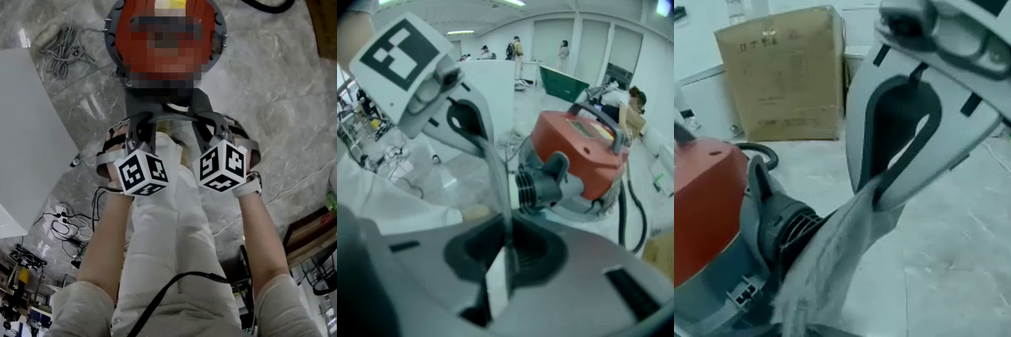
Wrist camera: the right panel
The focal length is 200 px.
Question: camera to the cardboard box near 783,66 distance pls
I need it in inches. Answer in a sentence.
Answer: The range from the camera to the cardboard box near 783,66 is 36.8 inches.

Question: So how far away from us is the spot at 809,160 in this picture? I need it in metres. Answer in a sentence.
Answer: The camera is separated from the spot at 809,160 by 1.003 metres.

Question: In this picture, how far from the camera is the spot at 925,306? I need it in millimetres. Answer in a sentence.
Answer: The spot at 925,306 appears at a camera distance of 437 millimetres.

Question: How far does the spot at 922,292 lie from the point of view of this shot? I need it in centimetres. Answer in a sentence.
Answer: In camera coordinates, the spot at 922,292 has a depth of 46.7 centimetres.

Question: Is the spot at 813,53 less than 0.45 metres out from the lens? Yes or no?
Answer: no

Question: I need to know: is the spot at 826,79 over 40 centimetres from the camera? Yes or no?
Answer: yes

